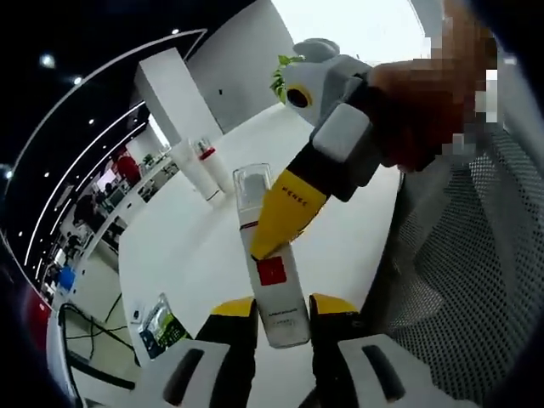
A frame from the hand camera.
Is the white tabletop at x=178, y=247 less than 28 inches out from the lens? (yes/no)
Yes.

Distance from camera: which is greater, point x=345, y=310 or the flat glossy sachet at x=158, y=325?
It's the flat glossy sachet at x=158, y=325.

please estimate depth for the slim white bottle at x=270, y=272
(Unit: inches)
Looks like 3.8 inches.

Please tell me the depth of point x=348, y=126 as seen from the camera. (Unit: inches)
Approximately 3.1 inches.

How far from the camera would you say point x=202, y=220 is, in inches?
Approximately 16.3 inches.

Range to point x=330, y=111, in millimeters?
Looks like 83 millimeters.

